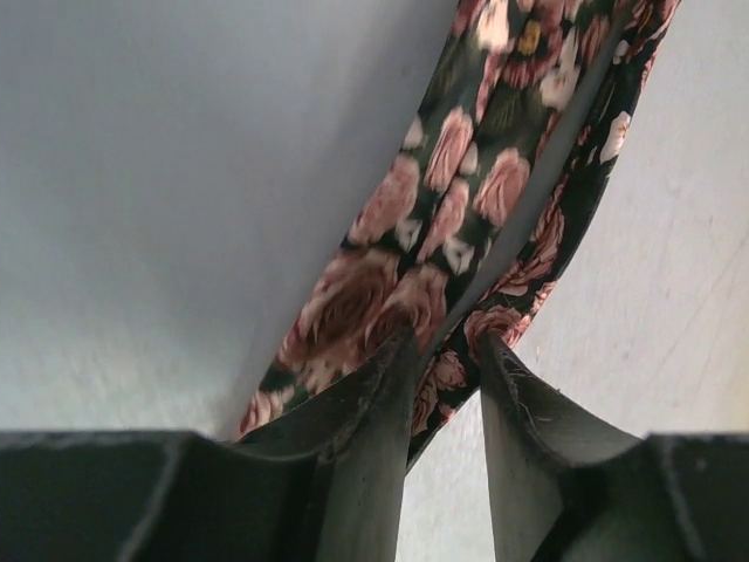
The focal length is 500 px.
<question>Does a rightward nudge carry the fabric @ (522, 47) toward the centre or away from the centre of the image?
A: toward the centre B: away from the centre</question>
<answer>B</answer>
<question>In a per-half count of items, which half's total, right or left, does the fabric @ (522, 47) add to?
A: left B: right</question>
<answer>B</answer>
